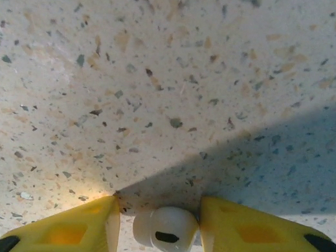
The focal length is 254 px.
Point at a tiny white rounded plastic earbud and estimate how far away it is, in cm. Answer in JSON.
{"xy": [164, 229], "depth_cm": 8.6}
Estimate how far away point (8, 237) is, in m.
0.063
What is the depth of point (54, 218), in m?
0.072
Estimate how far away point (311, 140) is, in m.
0.075
